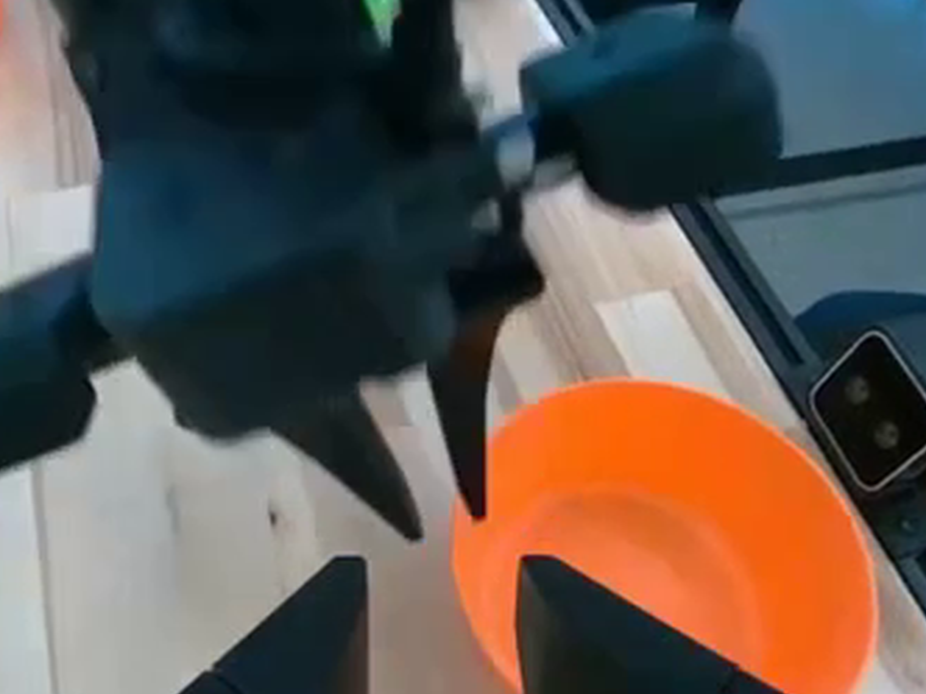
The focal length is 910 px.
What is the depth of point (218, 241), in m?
0.14
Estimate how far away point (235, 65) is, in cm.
15.4
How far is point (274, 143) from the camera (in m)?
0.15
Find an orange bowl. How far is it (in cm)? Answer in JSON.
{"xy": [654, 489], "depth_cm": 29.6}
